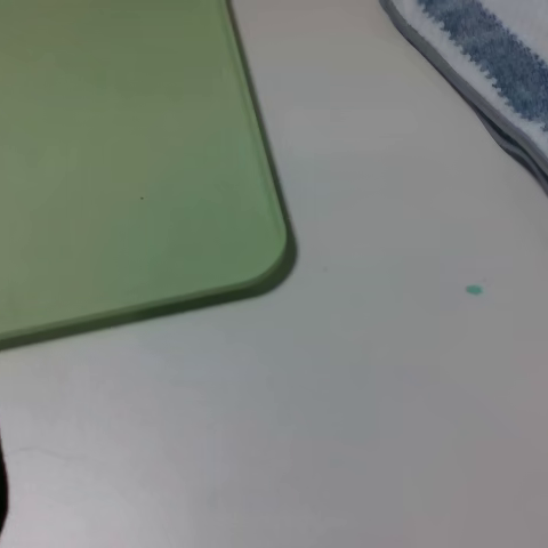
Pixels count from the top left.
**Question:** The towel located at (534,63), left of the hand or right of it?
**Answer:** right

**Question:** For this image, determine the depth of the towel. A rough figure will do.
**Answer:** ~19 in

